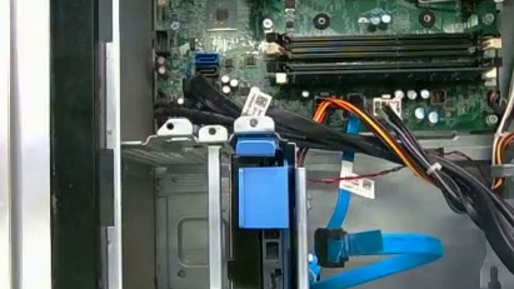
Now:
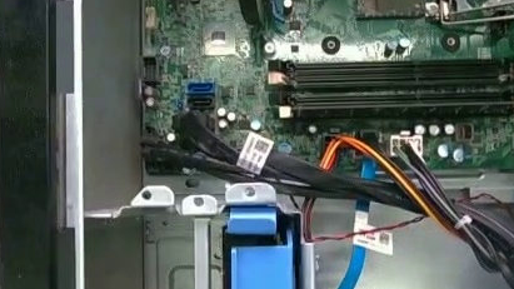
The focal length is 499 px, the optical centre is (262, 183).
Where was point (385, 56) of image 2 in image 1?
[369, 31]
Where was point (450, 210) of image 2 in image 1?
[423, 158]
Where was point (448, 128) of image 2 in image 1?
[424, 93]
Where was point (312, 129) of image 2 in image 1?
[304, 94]
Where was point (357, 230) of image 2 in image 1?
[343, 176]
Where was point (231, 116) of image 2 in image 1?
[234, 83]
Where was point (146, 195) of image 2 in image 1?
[170, 126]
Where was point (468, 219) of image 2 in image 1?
[438, 166]
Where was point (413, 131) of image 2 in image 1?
[393, 95]
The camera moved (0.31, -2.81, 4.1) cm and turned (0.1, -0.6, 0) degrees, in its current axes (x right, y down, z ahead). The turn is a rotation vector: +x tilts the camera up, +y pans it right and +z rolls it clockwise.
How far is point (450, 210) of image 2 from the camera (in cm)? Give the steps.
In image 1: (423, 158)
Lens distortion: small
Without the rotation = (423, 158) rotated by (-0.1, 0.6, 0) degrees = (429, 159)
Shift in y = 159 - 210 = -51 px
Pixels from centre = 159 - 183 = -24 px
Depth = (focal length * move down - pixels from centre * move ahead) / shift = (499 * (-2.81) - (-24) * 4.1) / (-51) = (-1402.19 - (-98.4)) / (-51) = -1303.79 / (-51) = 25.6 cm
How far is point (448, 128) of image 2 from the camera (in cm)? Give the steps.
In image 1: (424, 93)
Lens distortion: small
Without the rotation = (424, 93) rotated by (-0.1, 0.6, 0) degrees = (430, 94)
Shift in y = 94 - 128 = -34 px
Pixels from centre = 94 - 183 = -89 px
Depth = (focal length * move down - pixels from centre * move ahead) / shift = (499 * (-2.81) - (-89) * 4.1) / (-34) = (-1402.19 - (-364.9)) / (-34) = -1037.29 / (-34) = 30.5 cm
